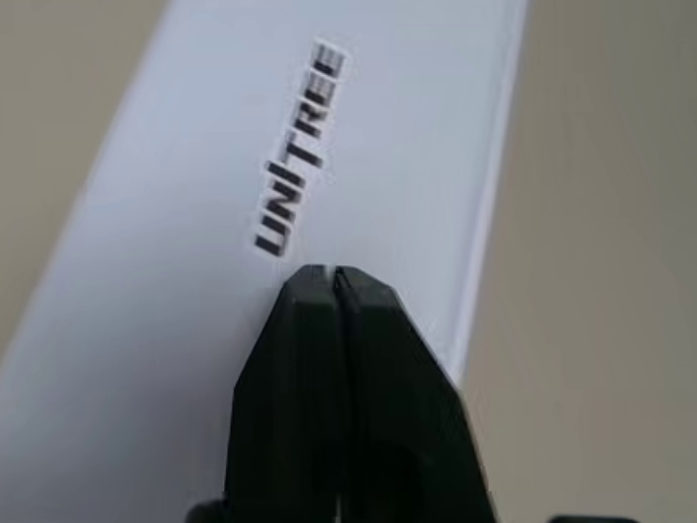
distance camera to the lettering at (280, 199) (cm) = 12.9
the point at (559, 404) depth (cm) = 14.6
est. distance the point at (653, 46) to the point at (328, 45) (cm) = 9.9
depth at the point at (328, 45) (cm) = 14.8
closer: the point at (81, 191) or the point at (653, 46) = point at (81, 191)
